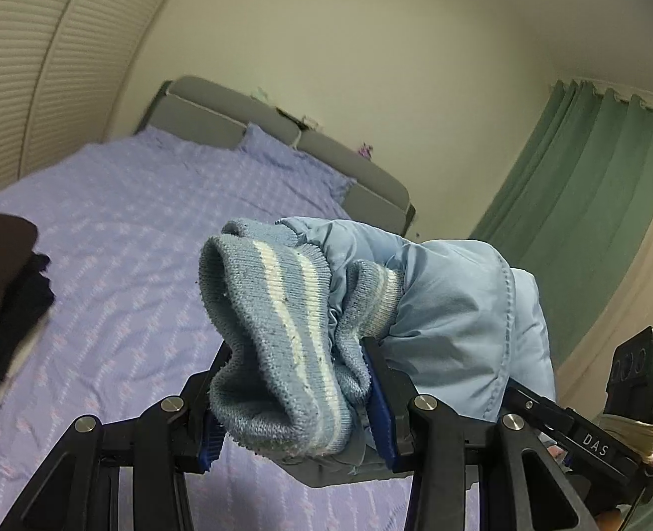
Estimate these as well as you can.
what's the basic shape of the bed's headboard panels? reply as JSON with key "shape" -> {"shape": "rectangular"}
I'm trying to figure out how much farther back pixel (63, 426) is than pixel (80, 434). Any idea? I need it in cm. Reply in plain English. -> Relative to pixel (80, 434), pixel (63, 426) is further back by 22.6 cm.
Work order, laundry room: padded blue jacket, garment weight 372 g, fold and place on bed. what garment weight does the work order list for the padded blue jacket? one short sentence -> The work order lists a garment weight of 372 g.
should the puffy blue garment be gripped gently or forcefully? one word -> Gently
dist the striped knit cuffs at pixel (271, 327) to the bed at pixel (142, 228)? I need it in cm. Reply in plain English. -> The segment joining the striped knit cuffs at pixel (271, 327) and the bed at pixel (142, 228) has a length of 83.4 cm.
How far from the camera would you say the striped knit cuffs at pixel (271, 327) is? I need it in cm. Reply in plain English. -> Relative to the camera, the striped knit cuffs at pixel (271, 327) sits at a depth of 8.8 cm.
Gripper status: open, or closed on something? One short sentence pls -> The gripper is closed on a light blue garment.
